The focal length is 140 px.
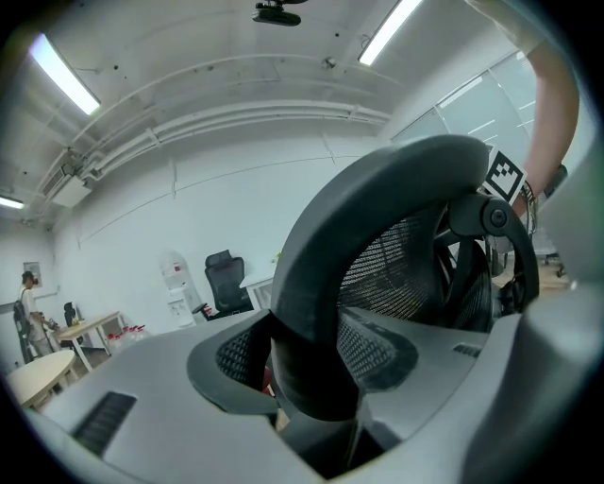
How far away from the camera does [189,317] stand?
1.394 m

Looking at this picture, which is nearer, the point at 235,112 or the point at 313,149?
the point at 235,112

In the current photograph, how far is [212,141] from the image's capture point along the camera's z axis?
1948 millimetres

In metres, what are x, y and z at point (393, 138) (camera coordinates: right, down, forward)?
(2.070, -2.285, 2.524)

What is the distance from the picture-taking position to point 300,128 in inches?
94.51

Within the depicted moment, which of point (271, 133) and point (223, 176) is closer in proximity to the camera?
point (223, 176)

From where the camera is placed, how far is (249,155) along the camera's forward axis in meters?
2.084

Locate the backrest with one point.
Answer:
(311, 313)

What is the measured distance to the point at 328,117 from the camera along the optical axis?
2123 mm

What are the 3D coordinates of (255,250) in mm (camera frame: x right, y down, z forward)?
(-646, 162, 1945)

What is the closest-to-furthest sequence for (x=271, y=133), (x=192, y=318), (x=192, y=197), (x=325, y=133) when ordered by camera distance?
(x=192, y=318), (x=192, y=197), (x=271, y=133), (x=325, y=133)

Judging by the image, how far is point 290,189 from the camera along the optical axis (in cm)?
218.1

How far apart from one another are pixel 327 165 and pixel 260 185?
1280 mm

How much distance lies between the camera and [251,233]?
196.0 cm

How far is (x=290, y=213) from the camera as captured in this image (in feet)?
7.010

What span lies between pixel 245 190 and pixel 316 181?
1.161m

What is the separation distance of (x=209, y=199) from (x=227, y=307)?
1.529 metres

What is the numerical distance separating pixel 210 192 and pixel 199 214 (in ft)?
1.190
